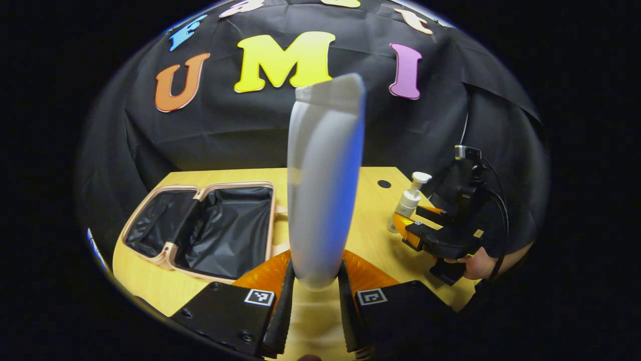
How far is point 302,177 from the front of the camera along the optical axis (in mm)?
70

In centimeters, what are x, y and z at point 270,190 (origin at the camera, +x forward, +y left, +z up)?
(41.6, 13.4, -2.5)

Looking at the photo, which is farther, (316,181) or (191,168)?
(191,168)

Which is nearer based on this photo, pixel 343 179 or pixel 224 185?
pixel 343 179

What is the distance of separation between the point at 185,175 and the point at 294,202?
0.723 metres

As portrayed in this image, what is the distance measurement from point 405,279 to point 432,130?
2.264 ft

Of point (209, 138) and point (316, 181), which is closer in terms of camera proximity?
point (316, 181)

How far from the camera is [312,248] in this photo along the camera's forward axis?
0.262 ft

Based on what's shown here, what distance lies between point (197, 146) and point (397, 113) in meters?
0.800

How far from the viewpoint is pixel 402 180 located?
1.909ft

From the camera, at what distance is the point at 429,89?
44.2cm

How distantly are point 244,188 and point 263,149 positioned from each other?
203mm

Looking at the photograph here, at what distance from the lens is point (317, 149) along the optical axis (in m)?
0.062

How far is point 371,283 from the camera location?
77 mm

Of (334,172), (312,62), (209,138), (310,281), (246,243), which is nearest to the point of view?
(334,172)

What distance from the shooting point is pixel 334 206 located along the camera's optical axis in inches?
2.71

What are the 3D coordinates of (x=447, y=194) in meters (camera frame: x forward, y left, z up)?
(0.616, -0.655, -0.070)

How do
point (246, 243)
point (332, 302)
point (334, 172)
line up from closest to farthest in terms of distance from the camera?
point (334, 172) < point (332, 302) < point (246, 243)

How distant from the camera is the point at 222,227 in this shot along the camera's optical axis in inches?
12.64

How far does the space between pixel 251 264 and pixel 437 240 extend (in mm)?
327

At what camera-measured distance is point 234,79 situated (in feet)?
1.197

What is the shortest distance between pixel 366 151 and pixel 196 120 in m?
0.684

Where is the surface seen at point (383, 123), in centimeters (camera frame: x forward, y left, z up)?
(53.5, -24.5, 25.4)
